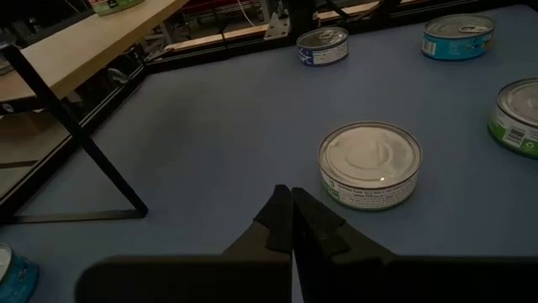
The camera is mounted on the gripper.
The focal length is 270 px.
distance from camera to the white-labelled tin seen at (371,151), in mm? 236
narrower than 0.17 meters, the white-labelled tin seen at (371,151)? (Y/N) Y
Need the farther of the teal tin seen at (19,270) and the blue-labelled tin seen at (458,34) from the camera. blue-labelled tin
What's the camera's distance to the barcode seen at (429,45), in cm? 38.3
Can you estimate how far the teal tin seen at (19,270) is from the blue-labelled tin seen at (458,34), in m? 0.556
